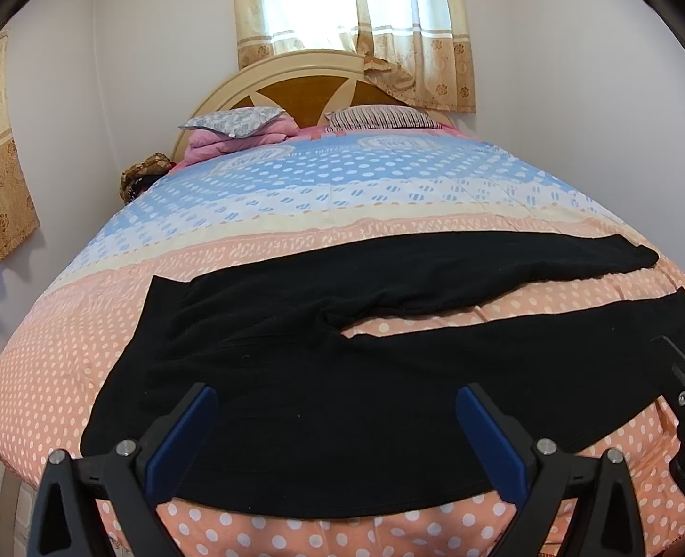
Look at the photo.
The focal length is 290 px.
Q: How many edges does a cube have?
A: A cube has 12 edges.
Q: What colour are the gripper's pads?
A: Dark blue
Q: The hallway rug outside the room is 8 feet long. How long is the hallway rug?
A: The hallway rug is 8 feet long.
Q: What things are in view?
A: A bed with a headboard, pillows, a folded pink blanket, a pair of pants, patterned curtains and gripper jaws are in view.
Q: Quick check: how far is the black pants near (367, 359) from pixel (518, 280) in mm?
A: 185
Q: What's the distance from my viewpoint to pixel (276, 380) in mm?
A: 225
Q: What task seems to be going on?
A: The grippers seem to be about to fold the pants laid out on the bed.
